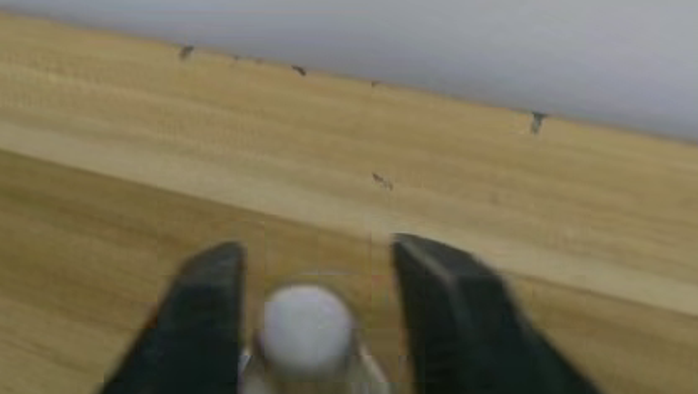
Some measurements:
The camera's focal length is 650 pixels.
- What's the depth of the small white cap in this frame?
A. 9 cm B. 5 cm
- A
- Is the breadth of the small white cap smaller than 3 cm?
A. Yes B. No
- A
